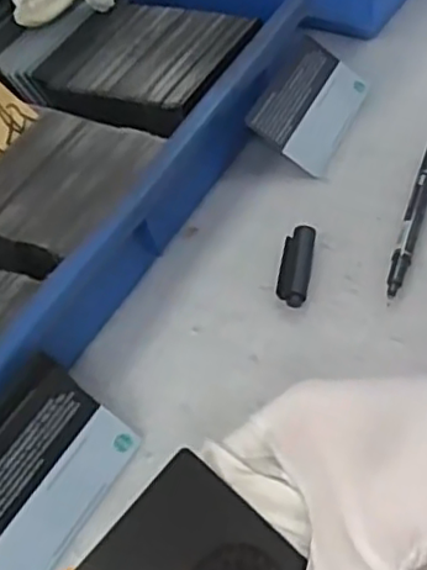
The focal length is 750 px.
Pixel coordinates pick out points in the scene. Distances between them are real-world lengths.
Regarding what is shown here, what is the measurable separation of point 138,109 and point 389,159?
14.5 cm

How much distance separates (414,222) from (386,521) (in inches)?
7.68

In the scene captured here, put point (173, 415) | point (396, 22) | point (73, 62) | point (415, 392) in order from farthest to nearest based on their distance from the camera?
point (396, 22), point (73, 62), point (173, 415), point (415, 392)

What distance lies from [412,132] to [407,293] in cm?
11.5

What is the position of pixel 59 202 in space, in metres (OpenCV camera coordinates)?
(-0.075, -0.041, 0.377)

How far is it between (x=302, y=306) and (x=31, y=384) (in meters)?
0.132

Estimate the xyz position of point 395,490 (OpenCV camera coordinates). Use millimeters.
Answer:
(55, 62, 224)

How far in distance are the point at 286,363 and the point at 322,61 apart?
200 mm

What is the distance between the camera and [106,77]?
0.429 metres

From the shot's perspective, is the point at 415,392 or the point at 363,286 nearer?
the point at 415,392

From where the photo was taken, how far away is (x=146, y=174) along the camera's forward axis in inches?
14.39

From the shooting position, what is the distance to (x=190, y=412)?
35.6cm

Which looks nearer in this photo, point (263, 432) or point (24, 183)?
point (263, 432)

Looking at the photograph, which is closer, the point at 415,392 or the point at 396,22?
the point at 415,392

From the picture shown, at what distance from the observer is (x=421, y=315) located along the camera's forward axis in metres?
0.358

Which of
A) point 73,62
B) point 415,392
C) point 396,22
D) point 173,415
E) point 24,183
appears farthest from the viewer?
point 396,22

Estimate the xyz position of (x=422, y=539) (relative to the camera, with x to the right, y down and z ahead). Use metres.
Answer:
(0.062, 0.075, 0.218)

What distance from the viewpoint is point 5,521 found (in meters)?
0.322

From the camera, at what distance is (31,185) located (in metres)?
0.390

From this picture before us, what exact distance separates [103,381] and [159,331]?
0.037 metres

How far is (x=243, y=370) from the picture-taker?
0.361 metres

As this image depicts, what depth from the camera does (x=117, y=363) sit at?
37.7cm

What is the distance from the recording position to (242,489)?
0.241m
